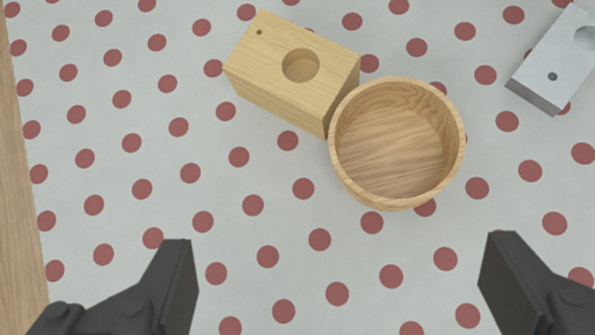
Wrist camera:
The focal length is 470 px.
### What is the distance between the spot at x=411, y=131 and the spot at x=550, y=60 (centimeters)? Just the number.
12.9

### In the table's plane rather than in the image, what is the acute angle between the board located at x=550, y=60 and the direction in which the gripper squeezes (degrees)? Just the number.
49

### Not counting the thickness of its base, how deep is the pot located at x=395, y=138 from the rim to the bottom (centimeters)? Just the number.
4.8

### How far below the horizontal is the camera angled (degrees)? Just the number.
75

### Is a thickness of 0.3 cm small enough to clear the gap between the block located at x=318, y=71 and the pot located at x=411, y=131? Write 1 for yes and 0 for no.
1

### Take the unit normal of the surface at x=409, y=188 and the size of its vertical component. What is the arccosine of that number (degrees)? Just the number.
0

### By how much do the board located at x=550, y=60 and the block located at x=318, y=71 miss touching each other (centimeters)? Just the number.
12.7

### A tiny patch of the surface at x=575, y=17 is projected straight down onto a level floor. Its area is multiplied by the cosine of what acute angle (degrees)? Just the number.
0

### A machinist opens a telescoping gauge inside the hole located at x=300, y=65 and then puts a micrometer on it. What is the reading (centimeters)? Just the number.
3.1

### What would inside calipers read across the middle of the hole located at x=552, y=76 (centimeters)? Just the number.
0.8

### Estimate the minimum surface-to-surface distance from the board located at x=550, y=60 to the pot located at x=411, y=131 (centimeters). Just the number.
6.9

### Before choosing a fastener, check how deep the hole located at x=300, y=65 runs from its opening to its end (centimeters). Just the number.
2.0

